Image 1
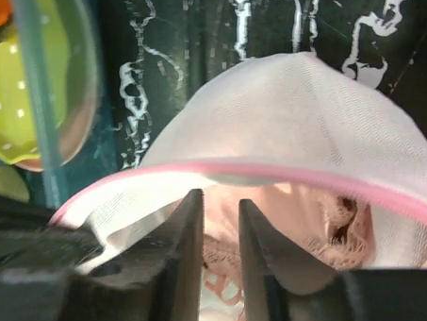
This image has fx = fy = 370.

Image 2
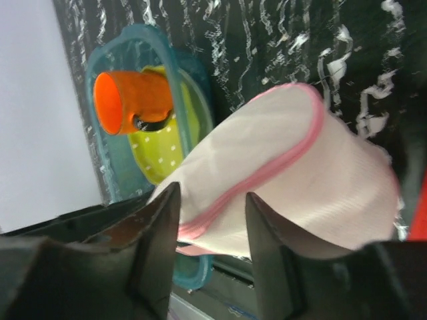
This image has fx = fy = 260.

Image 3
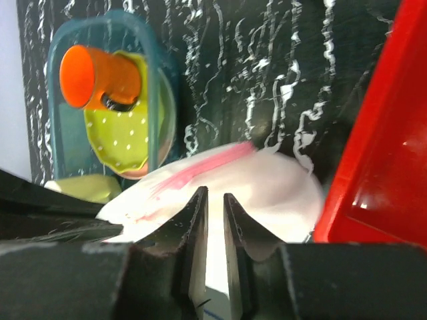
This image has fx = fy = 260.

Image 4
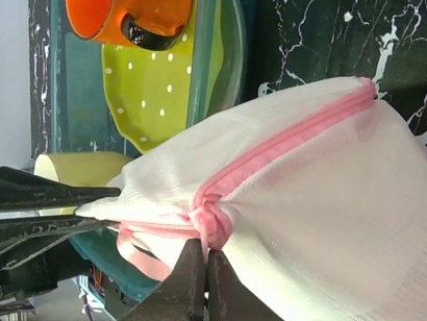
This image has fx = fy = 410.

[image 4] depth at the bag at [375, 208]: 0.16 m
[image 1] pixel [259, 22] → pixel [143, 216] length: 0.14 m
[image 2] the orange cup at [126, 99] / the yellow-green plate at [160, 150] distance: 0.13 m
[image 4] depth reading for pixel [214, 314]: 0.08 m
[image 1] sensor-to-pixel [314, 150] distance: 0.13 m
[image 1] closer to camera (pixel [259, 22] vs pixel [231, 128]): pixel [231, 128]
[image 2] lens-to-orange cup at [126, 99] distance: 0.33 m
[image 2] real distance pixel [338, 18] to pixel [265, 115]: 0.14 m
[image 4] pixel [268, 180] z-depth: 0.15 m
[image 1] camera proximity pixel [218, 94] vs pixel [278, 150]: pixel [278, 150]
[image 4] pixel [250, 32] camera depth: 0.36 m
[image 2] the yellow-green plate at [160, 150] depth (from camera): 0.45 m
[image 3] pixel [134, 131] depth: 0.43 m
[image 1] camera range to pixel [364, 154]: 0.12 m
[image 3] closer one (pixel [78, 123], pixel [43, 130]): pixel [78, 123]
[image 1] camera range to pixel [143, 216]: 0.17 m
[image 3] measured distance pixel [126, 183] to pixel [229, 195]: 0.41 m
